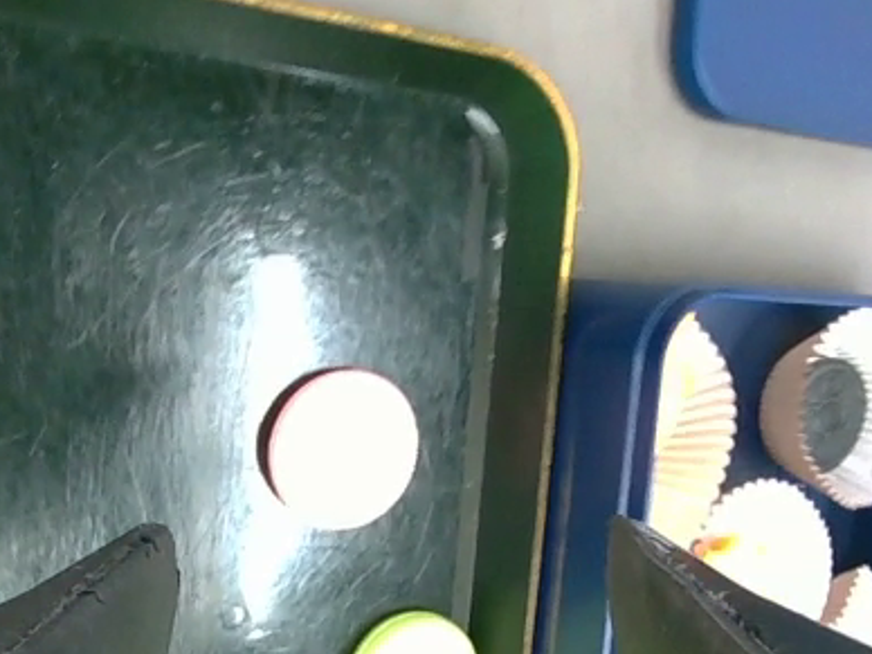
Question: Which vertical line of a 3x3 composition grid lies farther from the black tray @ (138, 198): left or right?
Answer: right

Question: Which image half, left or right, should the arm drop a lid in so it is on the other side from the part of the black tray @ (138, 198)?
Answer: right

